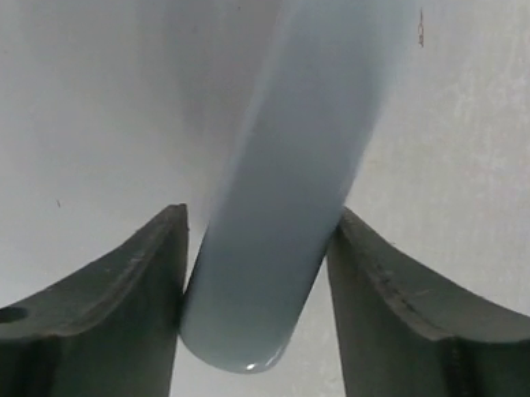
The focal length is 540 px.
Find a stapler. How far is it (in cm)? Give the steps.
Position in the image: (295, 141)
Edges: (243, 136), (353, 177)
Size in the image = √((353 - 243)² + (177 - 136)²) = 117 px
True size ≈ 2.9 cm
Depth = focal length · true size / size in the image = 540 · 2.9 / 117 = 13.4 cm
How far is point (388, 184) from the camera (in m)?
0.16
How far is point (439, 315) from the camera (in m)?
0.07
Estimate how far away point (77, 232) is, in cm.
18.5
